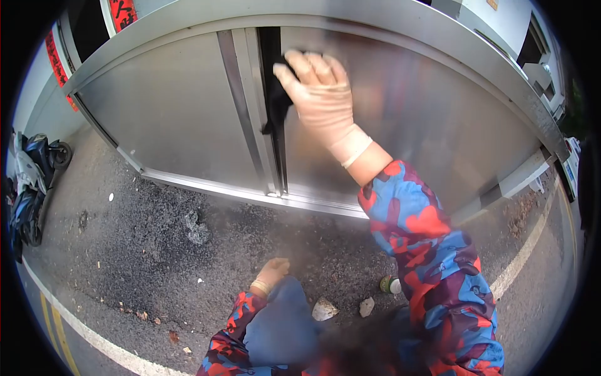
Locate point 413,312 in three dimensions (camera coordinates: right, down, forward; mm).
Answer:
(158, 174, 188)

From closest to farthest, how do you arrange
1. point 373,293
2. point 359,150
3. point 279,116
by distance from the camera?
1. point 359,150
2. point 279,116
3. point 373,293

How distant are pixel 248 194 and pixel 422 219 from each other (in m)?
0.558

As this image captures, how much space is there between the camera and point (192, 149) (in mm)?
905

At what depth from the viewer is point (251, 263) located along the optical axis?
0.721 meters

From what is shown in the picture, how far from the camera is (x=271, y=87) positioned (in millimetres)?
265

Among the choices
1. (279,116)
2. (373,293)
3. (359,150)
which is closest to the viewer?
(359,150)

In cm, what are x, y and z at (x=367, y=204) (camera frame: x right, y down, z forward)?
(9.5, 2.4, 25.9)

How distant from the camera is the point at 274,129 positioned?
1.152 ft

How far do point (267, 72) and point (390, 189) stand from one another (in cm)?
24.5

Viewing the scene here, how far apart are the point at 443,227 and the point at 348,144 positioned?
0.600ft

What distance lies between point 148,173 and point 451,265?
103.5 cm

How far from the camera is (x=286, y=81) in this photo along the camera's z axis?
219 millimetres

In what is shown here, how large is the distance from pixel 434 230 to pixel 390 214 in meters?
0.070

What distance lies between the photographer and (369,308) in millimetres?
608

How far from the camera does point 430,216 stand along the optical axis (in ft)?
0.705

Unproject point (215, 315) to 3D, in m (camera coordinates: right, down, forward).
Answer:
(-0.360, 0.544, 0.616)

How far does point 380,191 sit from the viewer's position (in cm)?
24.2

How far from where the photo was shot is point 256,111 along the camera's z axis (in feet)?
1.016

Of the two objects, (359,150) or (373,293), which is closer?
(359,150)

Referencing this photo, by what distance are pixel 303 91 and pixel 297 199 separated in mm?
459
